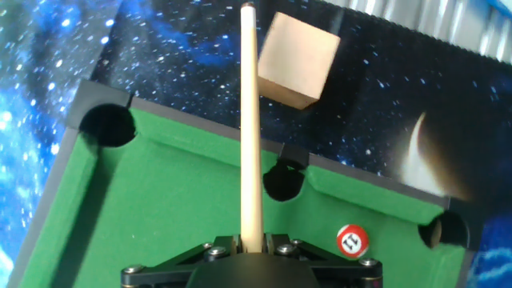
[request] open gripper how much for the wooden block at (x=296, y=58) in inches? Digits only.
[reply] 2.3
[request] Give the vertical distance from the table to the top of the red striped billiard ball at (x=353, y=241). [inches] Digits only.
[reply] 3.1
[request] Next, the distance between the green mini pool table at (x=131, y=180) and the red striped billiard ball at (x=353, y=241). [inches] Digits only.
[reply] 7.1
